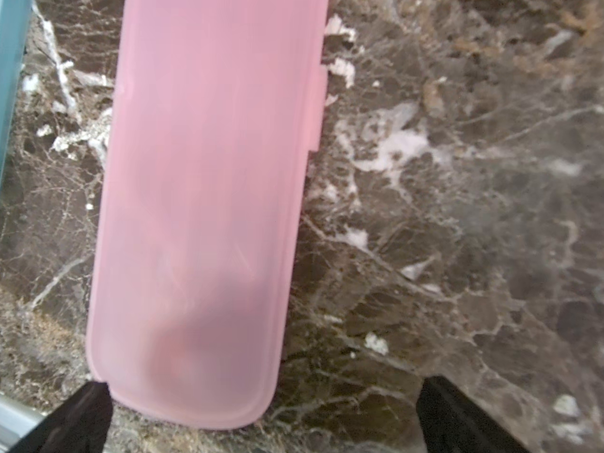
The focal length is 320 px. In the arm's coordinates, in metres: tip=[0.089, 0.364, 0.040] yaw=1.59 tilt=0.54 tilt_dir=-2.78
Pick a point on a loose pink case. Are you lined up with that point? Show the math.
Loose pink case: pixel (211, 179)
Spot straight below the gripper: (268, 378)
Error right in the image ≈ -0.019 m
Error up in the image ≈ 0.064 m
Image right, in the arm's axes = (cos(yaw), sin(yaw)) = (cos(1.59), sin(1.59)) = (-0.019, 1.000)
Image up, in the arm's axes = (-sin(yaw), cos(yaw)) = (-1.000, -0.019)
Move = error right × image right + error up × image up = -0.019 × (-0.019, 1.000) + 0.064 × (-1.000, -0.019) = (-0.064, -0.020) m
Goal = tip + move = (0.089, 0.364) + (-0.064, -0.020) = (0.025, 0.344) m
Length of the move = √((-0.064)² + (-0.020)²) = 0.067 m
Lined up (within 0.02 m)? 0.067 ≥ 0.02, so no
